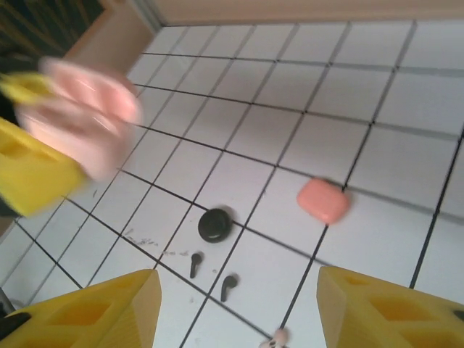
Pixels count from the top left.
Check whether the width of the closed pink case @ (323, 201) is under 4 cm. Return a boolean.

false

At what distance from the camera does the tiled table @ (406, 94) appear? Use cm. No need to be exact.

39 cm

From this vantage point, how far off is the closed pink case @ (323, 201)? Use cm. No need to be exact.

34 cm

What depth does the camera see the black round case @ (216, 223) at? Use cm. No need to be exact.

39 cm

